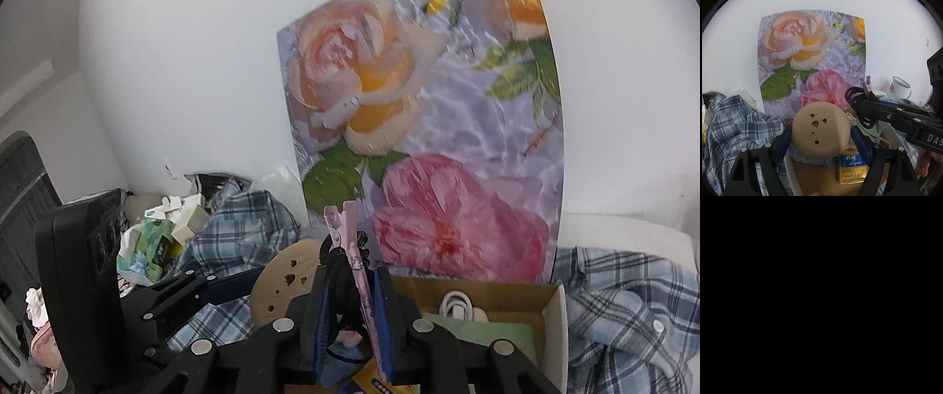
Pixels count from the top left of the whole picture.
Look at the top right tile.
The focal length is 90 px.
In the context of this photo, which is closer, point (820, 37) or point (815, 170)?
point (815, 170)

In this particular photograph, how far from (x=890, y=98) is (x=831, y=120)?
293 mm

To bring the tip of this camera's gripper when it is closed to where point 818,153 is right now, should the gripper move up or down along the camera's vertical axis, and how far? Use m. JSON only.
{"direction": "down", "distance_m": 0.030}

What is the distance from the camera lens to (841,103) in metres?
0.26

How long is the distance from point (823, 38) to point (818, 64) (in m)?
0.07

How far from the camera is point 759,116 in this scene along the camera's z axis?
20.8 cm

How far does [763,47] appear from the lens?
0.16 m

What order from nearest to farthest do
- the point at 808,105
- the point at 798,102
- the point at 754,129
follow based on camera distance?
1. the point at 808,105
2. the point at 754,129
3. the point at 798,102

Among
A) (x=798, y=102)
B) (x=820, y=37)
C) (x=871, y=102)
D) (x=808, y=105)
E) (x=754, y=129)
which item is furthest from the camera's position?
(x=798, y=102)

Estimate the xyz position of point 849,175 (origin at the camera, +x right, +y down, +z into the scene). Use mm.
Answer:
(46, 123, 116)

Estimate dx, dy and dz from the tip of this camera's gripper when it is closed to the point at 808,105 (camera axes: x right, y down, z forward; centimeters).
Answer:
(-2.0, -2.9, 0.4)

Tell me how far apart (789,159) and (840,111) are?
12.1cm

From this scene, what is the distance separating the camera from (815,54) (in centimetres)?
19.8

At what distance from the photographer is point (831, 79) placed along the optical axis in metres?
0.23

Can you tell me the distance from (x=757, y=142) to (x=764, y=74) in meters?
0.16

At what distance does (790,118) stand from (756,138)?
0.10m

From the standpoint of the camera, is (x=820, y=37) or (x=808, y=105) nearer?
(x=808, y=105)

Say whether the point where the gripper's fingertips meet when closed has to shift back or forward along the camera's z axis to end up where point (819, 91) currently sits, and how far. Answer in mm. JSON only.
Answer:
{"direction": "forward", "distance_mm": 104}

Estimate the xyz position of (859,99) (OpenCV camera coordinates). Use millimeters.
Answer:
(48, -3, 114)

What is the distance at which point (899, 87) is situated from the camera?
292 mm

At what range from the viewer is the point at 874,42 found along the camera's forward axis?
27.2 cm

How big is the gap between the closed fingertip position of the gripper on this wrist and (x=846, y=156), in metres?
0.08

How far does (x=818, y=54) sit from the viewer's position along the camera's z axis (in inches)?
7.85

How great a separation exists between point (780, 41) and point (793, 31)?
0.04 m

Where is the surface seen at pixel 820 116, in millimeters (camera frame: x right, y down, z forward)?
(-3, 20, 127)

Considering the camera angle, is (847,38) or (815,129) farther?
(847,38)

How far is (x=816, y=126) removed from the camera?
0.12m
